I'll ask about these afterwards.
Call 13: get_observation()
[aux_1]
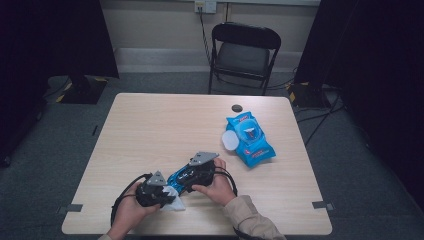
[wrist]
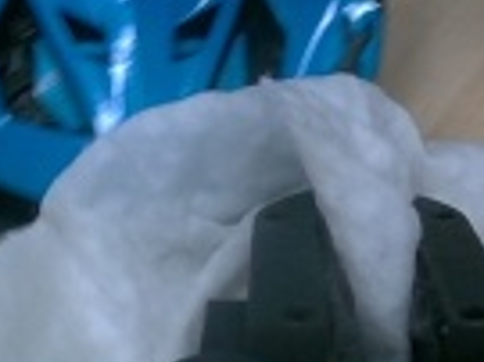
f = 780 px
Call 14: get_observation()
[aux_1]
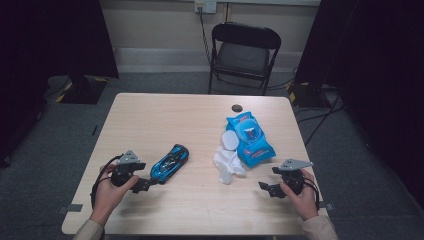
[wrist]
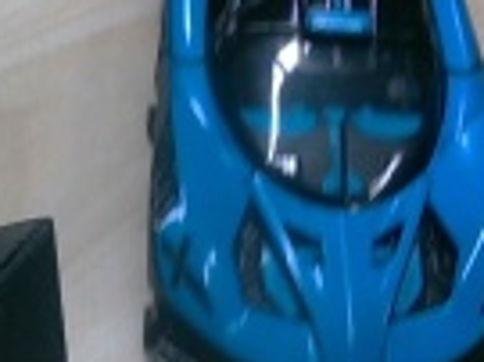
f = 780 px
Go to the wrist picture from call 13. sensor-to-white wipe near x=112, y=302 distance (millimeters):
90
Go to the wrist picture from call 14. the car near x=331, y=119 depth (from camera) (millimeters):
140
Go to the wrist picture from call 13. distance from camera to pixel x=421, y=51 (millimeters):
132
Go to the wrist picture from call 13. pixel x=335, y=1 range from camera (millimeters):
104
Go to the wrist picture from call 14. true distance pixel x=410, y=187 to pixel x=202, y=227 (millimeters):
37
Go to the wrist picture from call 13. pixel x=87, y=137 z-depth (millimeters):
98
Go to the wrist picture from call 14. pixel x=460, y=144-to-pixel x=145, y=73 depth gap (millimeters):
33
